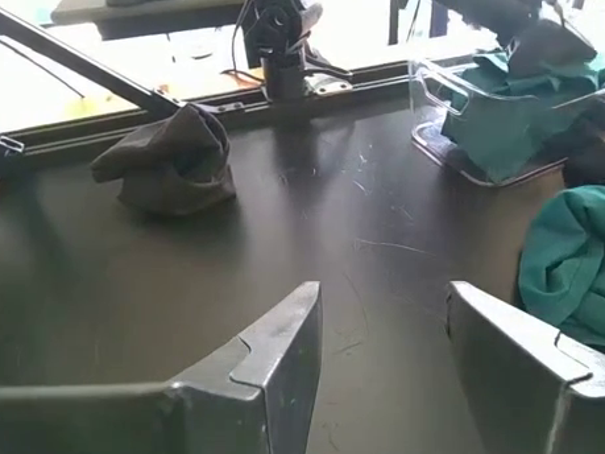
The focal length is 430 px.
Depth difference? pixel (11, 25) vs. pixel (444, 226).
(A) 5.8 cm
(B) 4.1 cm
A

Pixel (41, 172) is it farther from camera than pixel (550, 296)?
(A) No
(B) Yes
B

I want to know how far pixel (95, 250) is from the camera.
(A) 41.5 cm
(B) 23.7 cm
A

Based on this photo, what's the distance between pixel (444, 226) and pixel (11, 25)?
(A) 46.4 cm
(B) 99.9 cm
A

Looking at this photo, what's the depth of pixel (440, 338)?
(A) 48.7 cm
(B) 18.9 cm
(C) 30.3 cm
C

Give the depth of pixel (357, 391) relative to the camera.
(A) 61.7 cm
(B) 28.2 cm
B

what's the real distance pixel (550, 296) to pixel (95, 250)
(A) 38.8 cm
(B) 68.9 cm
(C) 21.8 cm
A

